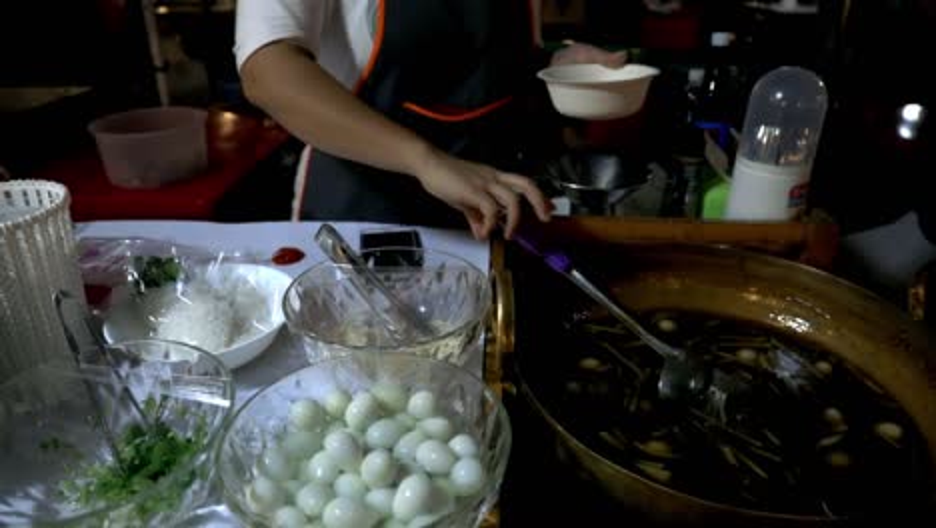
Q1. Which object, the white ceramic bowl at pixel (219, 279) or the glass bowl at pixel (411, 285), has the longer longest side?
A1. glass bowl

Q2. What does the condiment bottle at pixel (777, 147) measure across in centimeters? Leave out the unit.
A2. 9.9

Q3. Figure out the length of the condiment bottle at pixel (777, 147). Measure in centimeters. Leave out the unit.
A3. 20.5

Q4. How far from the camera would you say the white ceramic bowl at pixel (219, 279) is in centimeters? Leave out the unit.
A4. 89.1

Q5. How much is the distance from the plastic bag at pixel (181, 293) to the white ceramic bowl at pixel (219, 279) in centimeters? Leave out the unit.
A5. 4.5

